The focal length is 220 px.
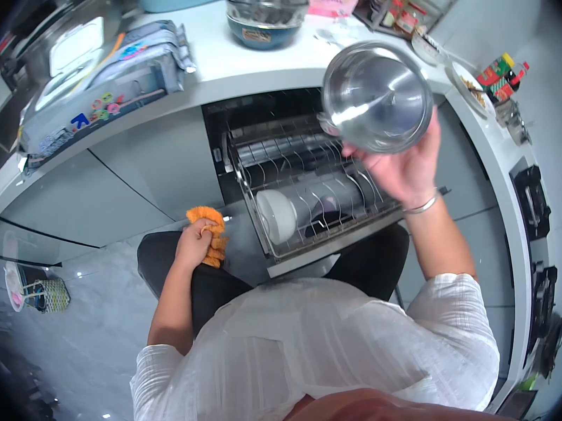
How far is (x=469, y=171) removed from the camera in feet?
1.57

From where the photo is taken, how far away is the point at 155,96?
0.630 feet

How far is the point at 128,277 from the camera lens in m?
0.89

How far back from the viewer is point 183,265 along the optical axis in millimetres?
410

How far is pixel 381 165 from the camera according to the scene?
0.25 m

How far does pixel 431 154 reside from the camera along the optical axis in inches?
7.35

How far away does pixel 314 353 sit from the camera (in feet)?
0.67

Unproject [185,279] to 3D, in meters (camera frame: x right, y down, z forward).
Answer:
(-0.199, 0.143, 0.401)

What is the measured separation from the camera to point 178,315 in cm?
35.4

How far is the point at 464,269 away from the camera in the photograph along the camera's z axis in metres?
0.25

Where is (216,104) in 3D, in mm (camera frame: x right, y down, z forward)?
(-112, -181, 328)
